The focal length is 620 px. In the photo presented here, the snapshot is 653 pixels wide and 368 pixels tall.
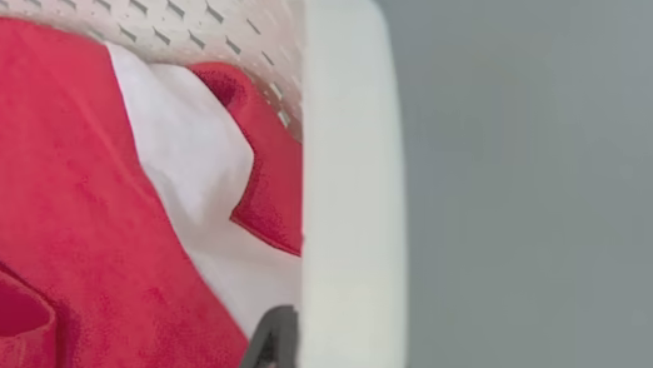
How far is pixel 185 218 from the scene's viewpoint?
17.8 cm

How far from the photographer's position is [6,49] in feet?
0.597

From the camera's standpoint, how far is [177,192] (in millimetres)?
178

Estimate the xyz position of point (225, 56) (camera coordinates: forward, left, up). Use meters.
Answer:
(0.181, 0.029, 0.037)

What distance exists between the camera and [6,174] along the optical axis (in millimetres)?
181

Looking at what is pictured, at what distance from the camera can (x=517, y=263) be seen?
0.221 m

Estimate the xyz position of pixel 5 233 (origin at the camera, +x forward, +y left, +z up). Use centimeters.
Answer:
(17.8, 9.5, -1.5)

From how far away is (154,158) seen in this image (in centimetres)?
17.8

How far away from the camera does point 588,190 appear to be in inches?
8.64

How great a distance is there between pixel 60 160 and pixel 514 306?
15.9 centimetres

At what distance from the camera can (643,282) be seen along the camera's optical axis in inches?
8.33

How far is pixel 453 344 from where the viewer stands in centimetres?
22.1

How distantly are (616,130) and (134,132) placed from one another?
164 millimetres

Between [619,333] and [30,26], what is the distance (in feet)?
0.701

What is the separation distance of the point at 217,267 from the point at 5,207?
0.216 ft

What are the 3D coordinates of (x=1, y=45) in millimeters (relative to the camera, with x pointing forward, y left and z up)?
(182, 96, 41)

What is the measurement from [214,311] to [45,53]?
0.298 ft

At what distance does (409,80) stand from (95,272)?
13.3 cm
